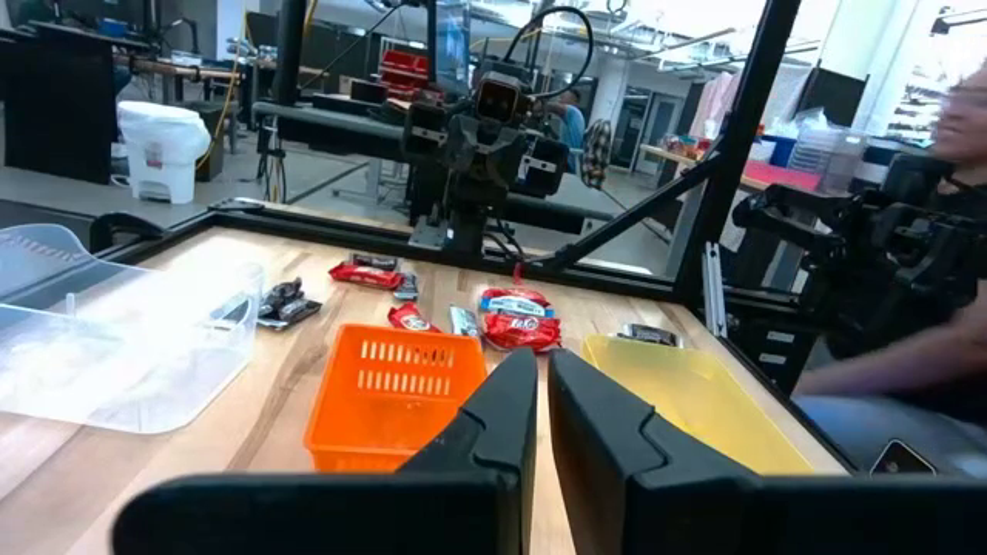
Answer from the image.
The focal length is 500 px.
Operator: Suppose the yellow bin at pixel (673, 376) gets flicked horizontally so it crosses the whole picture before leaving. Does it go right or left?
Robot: left
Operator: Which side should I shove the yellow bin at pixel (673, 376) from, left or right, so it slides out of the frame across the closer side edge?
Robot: left
